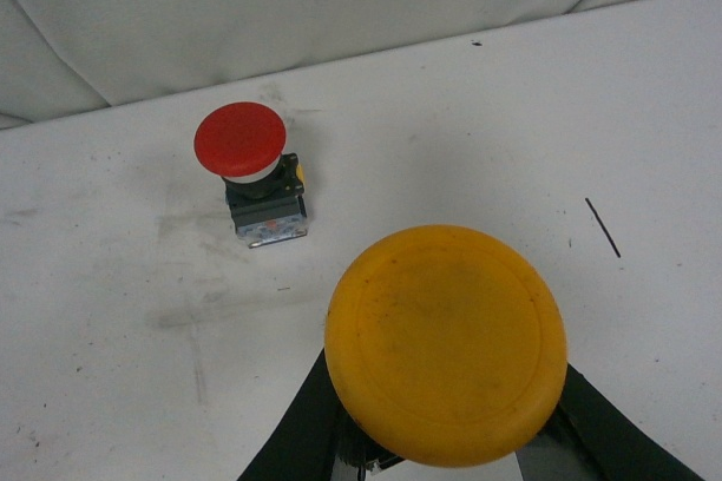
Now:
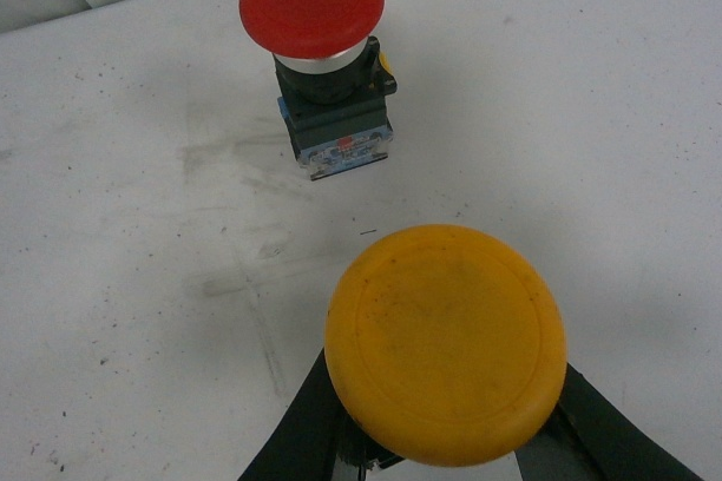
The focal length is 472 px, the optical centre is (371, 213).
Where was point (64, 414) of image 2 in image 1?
[44, 405]
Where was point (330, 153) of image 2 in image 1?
[261, 230]
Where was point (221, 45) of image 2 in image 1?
hidden
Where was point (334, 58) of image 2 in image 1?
[252, 175]
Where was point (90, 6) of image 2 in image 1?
[109, 105]
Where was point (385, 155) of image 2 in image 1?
[304, 232]
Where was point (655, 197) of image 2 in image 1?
hidden
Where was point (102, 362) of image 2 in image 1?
[77, 370]
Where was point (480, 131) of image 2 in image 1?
[378, 220]
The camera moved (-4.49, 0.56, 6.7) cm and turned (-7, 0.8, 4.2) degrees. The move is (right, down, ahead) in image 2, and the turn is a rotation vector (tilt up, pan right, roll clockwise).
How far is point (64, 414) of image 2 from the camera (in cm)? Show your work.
Same point in image 1: (44, 405)
Lens distortion: small
Corrected for the turn = (44, 405) rotated by (7, -0.8, -4.2) degrees = (61, 365)
Disparity in y = 365 − 414 = -49 px
Pixels from centre = 365 − 213 = 152 px
Depth = (focal length × move down − pixels from centre × move ahead) ÷ disparity = (472 × 0.56 − 152 × 6.7) ÷ (-49) = (264.32 − 1018.4) ÷ (-49) = -754.08 ÷ (-49) = 15.4 cm
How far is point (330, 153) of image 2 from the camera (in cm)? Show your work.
Same point in image 1: (261, 230)
Lens distortion: small
Corrected for the turn = (261, 230) rotated by (7, -0.8, -4.2) degrees = (253, 181)
Disparity in x = 253 − 330 = -77 px
Pixels from centre = 253 − 371 = -118 px
Depth = (focal length × move right − pixels from centre × move ahead) ÷ disparity = (472 × (-4.49) − (-118) × 6.7) ÷ (-77) = (-2119.28 − (-790.6)) ÷ (-77) = -1328.68 ÷ (-77) = 17.3 cm
